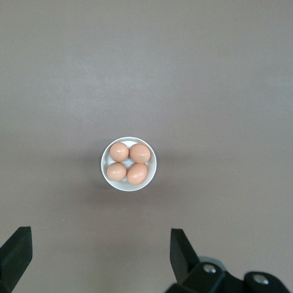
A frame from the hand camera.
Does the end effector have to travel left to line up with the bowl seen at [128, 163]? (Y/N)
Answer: N
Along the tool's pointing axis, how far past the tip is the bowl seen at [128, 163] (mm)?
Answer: 373 millimeters
